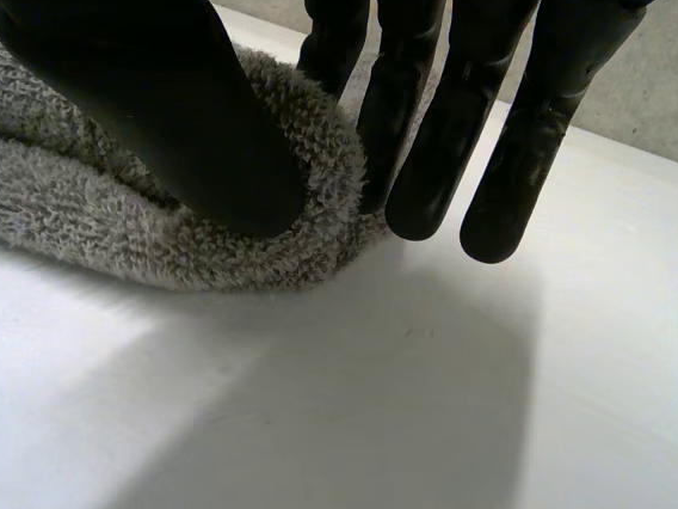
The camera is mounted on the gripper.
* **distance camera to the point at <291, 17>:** 705 mm
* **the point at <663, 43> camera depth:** 521 mm
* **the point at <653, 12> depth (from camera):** 514 mm
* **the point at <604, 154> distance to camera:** 533 mm
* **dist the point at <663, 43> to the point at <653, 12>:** 36 mm
